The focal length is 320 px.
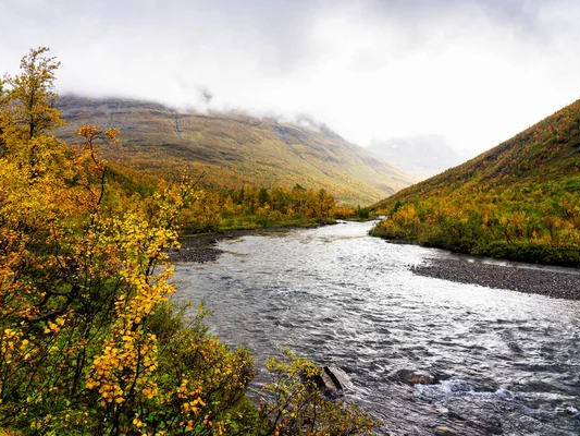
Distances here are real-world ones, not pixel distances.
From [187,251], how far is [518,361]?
49392mm

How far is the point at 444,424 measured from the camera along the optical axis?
40.0 ft

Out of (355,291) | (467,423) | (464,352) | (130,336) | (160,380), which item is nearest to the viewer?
(130,336)

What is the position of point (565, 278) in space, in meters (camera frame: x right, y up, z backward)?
(28.98, -6.39, -34.21)

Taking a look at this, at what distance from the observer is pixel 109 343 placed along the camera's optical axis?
6185mm

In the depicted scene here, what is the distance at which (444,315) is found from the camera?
80.0ft

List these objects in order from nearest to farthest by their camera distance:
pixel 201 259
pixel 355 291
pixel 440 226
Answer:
pixel 355 291, pixel 201 259, pixel 440 226

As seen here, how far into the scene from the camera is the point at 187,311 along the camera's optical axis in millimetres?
22382

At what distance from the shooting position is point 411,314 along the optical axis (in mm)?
24614

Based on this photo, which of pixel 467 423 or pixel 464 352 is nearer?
pixel 467 423

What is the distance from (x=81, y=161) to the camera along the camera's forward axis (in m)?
10.8

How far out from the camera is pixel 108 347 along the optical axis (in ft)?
17.6

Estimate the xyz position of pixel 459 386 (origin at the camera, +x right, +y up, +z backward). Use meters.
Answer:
(7.76, -7.71, -14.78)

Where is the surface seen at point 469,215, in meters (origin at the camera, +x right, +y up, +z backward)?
(33.05, 0.45, -59.57)

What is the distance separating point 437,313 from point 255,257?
99.9 ft

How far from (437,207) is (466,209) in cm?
1426

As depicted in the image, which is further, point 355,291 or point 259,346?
point 355,291

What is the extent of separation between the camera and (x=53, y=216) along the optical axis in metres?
13.6

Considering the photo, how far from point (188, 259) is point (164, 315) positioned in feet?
107

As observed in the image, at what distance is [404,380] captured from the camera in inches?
599

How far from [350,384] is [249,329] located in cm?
816

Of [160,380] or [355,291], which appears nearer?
[160,380]

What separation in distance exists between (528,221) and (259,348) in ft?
165
